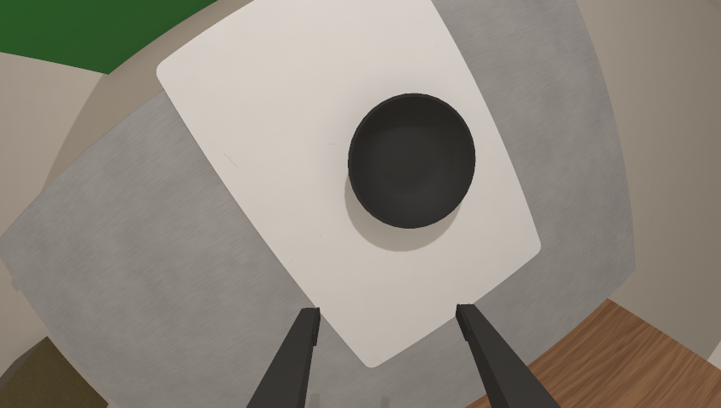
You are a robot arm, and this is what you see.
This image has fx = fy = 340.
**Question:** Which sits closer to the camera, the bowl near column 411, row 161 or point column 328, row 386, in this frame?
**Answer:** the bowl near column 411, row 161

**Question:** Looking at this photo, what's the depth of point column 566, row 98?
**Answer:** approximately 0.346 metres

**Question:** Depth-wise, which is further back, point column 440, row 238 or point column 658, row 1?
**Answer:** point column 658, row 1

**Question:** Please report the distance between the lens and point column 542, row 135.
**Answer:** approximately 0.350 metres

**Question:** Of point column 61, row 23 and point column 491, row 186, which sits deeper in the scene?
**Answer:** point column 61, row 23

**Question:** Say how far point column 542, row 135 is from the bowl near column 411, row 161.
**Answer:** approximately 0.168 metres

**Question:** Straight-line distance, point column 328, row 386 to point column 658, row 1?
**Answer:** approximately 2.214 metres

**Question:** Now find how far point column 491, row 186 is from point column 440, row 238.
**Answer:** approximately 0.078 metres

